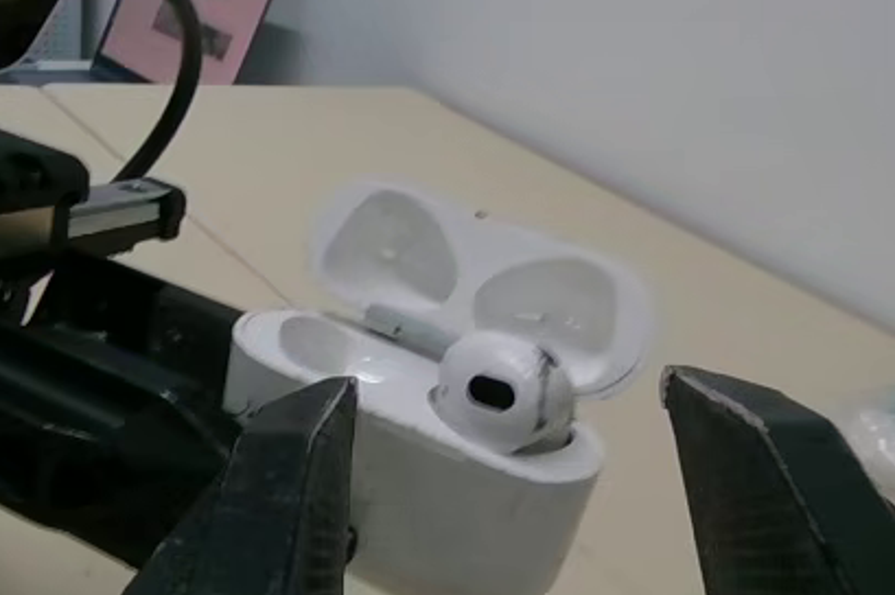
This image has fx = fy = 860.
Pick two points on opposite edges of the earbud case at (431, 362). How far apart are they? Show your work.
True size ≈ 5.2 cm
Opposite edges: (351, 570), (488, 217)
Size in pixels = sqrt((488 - 351)^2 + (570 - 217)^2) = 379 px
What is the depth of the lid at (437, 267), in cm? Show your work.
True size ≈ 5.1 cm
Opposite edges: (318, 223), (647, 345)
Size in pixels = sqrt((647 - 318)^2 + (345 - 223)^2) = 351 px
Depth = focal length * true size / size in pixels = 860 * 5.1 / 351 = 12.5 cm
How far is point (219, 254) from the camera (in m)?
0.46
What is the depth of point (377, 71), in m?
0.93
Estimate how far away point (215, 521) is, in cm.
7.0
